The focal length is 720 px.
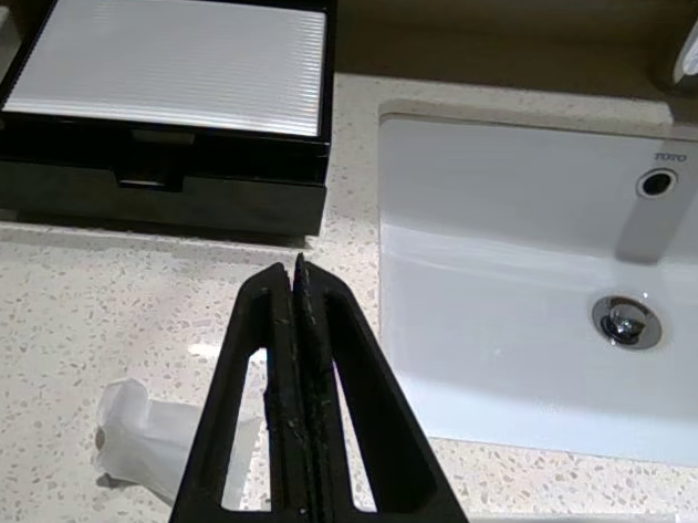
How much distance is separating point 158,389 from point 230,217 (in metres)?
0.123

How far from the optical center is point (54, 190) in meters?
0.432

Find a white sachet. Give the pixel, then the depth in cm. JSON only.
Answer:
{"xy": [144, 438], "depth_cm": 33.1}

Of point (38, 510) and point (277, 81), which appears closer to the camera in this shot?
point (38, 510)

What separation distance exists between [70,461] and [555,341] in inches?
17.32

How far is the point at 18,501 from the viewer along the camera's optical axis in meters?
0.332

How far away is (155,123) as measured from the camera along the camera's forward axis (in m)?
0.436

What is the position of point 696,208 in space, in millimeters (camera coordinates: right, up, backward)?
(296, 43, -684)

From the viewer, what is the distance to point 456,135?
0.622m

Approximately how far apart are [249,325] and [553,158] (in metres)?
0.562

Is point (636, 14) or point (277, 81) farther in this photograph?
point (636, 14)

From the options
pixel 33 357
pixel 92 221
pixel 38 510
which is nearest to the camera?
pixel 38 510

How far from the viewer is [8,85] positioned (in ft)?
1.456

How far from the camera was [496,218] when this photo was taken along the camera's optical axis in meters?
0.685

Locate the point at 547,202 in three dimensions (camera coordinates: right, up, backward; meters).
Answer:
(0.169, 0.050, -0.675)

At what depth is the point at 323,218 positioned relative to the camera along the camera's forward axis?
0.500 metres

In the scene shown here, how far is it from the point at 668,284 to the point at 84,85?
0.546m

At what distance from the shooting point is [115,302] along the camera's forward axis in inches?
16.66
